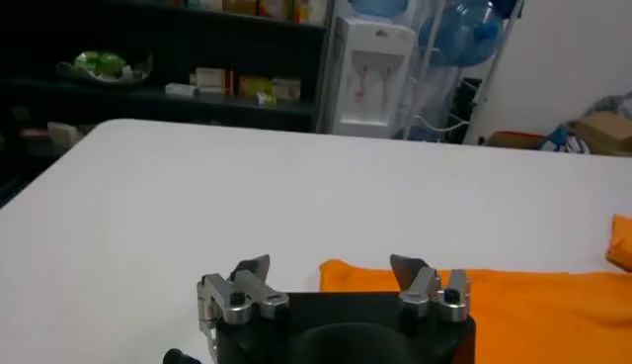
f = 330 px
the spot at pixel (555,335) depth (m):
0.244
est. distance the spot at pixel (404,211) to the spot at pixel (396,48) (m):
1.177
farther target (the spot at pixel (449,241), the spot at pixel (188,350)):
spot at pixel (449,241)
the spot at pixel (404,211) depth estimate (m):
0.365
